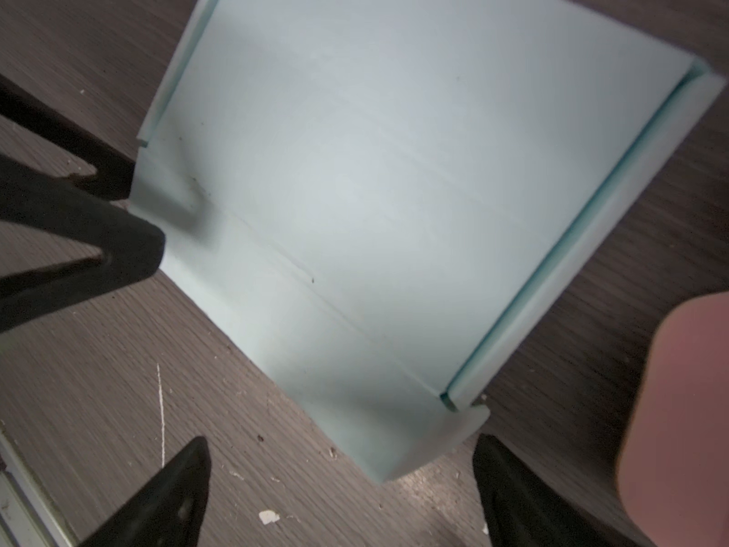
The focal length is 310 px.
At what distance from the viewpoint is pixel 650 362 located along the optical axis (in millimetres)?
103

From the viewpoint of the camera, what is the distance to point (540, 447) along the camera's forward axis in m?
0.122

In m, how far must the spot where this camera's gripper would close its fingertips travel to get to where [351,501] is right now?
0.065

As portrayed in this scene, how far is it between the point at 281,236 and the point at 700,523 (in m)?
0.168

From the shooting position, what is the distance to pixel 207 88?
0.364 ft

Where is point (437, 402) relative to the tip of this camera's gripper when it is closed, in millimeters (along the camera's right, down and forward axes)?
(28, -16, -4)

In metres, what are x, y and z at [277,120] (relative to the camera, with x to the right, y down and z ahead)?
(-0.030, -0.049, 0.104)

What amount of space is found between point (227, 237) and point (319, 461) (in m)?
0.105

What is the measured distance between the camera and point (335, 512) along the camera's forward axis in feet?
0.461

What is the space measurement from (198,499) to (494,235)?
0.104m

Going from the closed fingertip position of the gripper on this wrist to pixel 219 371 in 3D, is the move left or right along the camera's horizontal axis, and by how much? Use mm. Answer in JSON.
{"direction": "left", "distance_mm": 69}

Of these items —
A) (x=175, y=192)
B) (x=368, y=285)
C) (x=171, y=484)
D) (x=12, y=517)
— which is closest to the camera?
(x=171, y=484)

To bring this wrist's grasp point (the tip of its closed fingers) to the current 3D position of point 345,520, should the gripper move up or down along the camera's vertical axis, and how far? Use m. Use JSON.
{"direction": "down", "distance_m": 0.055}

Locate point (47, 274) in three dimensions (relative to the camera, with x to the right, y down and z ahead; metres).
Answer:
(-0.087, 0.000, 0.078)

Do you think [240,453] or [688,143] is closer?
[688,143]

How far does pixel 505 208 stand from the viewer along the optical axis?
8.6cm

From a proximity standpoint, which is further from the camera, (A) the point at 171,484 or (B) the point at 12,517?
(B) the point at 12,517

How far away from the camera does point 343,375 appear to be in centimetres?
9.9

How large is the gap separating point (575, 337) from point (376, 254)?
84 millimetres

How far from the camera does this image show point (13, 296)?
2.83 inches

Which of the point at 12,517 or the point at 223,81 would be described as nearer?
the point at 223,81

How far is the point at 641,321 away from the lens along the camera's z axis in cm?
11.6

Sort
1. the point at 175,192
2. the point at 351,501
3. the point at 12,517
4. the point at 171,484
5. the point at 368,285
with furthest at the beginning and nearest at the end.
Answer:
1. the point at 12,517
2. the point at 351,501
3. the point at 175,192
4. the point at 368,285
5. the point at 171,484

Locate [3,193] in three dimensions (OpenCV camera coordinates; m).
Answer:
(-0.079, -0.017, 0.062)

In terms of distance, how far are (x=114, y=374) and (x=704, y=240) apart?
0.281 meters

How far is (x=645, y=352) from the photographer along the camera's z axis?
115mm

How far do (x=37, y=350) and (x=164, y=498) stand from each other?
0.720 ft
